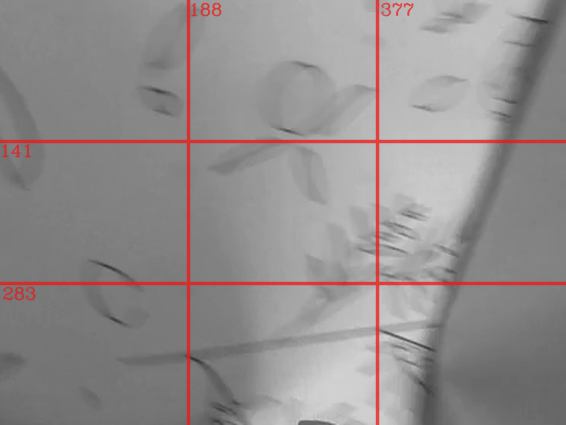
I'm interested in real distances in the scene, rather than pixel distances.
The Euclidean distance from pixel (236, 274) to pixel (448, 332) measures 57 mm.
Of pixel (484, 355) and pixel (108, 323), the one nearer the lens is pixel (108, 323).
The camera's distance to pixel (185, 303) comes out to 82 mm.
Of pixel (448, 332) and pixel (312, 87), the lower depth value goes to pixel (312, 87).
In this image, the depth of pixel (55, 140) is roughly 64 mm.
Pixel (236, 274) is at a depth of 85 mm.
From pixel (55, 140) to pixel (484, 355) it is 104 mm.
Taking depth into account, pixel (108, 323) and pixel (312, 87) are 41 mm apart.
